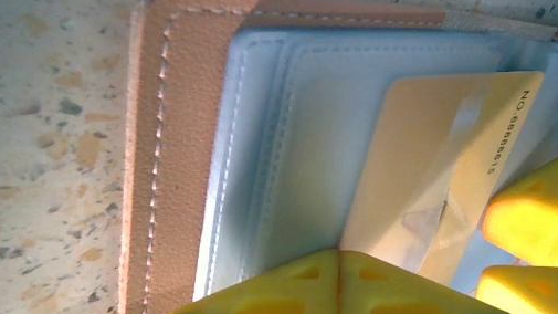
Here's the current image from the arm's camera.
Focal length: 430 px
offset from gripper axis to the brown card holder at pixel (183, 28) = 21 millimeters left, then 57 millimeters up
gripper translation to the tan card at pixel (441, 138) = 22 millimeters right, then 25 millimeters up, then 15 millimeters forward
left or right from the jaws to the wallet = left
